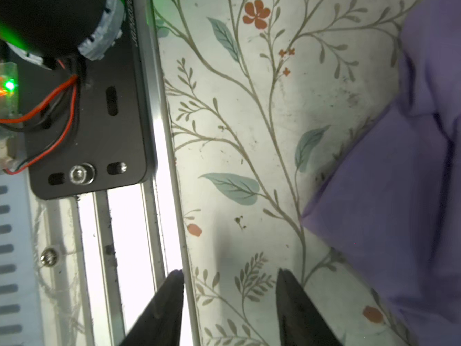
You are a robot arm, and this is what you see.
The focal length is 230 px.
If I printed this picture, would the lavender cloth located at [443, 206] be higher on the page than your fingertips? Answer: Yes.
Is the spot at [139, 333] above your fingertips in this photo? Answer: No.
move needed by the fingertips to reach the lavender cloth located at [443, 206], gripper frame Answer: 0.110m right, 0.010m up, 0.032m forward.
